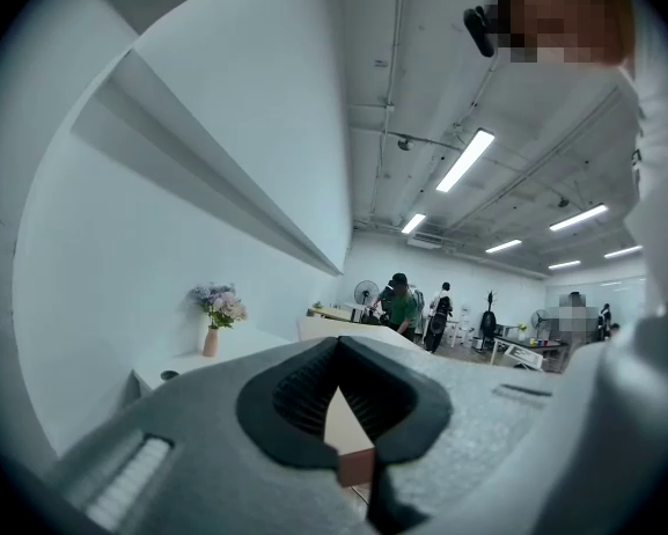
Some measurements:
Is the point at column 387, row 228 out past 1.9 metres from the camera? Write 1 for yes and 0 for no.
1
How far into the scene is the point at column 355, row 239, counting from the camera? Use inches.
Its depth is about 199.3 inches.
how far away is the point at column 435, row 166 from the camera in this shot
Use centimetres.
It's 225.7 centimetres away.
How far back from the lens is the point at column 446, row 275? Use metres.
It's 4.704 metres away.
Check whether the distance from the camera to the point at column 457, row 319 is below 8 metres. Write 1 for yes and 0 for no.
1
